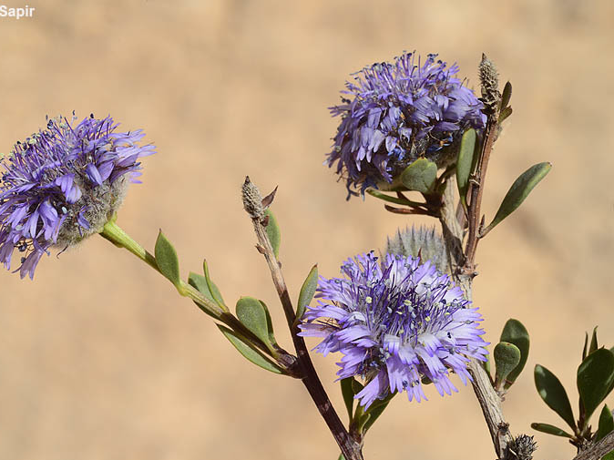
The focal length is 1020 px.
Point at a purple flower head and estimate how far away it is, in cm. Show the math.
Pixel: (395, 327)
Endpoints: (310, 307), (486, 352)
Size in the image = √((486 - 310)² + (352 - 307)²) = 182 px
Real size ≈ 2.0 cm
Distance = focal length × real size / size in the image = 1020 × 2.0 / 182 = 11.2 cm
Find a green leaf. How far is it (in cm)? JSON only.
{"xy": [465, 161], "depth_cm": 11.9}
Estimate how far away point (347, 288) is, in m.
0.11
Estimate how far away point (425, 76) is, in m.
0.13
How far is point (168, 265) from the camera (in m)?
0.11
